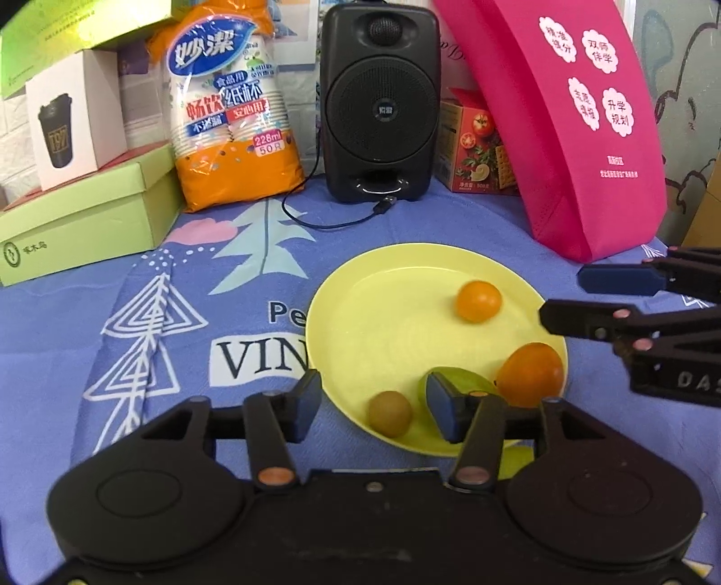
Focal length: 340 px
What's the distance between the green fruit located at [473, 383] and the orange located at [531, 374]? No need to be exact.
The actual distance between the green fruit located at [473, 383] and the orange located at [531, 374] is close to 4 centimeters.

What's the distance between the yellow plate located at [388, 288] and the black speaker located at [381, 99]? No need to be exact.
The actual distance between the yellow plate located at [388, 288] and the black speaker located at [381, 99] is close to 19 centimeters.

What's the distance between the red carton located at [478, 149] and the small yellow-orange citrus located at [479, 300]? No need to be exact.
The actual distance between the red carton located at [478, 149] and the small yellow-orange citrus located at [479, 300] is close to 23 centimeters.

What's the distance between the brown kiwi located at [390, 413] and the pink bag located at [572, 126]? No need to be exact.
The actual distance between the brown kiwi located at [390, 413] and the pink bag located at [572, 126] is close to 33 centimeters.

Please identify which of the black speaker located at [381, 99] and the green fruit located at [473, 383] is nearest the camera.
Between the green fruit located at [473, 383] and the black speaker located at [381, 99], the nearer to the camera turns out to be the green fruit.

Which is nearer in depth, the pink bag located at [572, 126] or the brown kiwi located at [390, 413]?
Looking at the pink bag located at [572, 126] and the brown kiwi located at [390, 413], the camera sits closer to the brown kiwi.

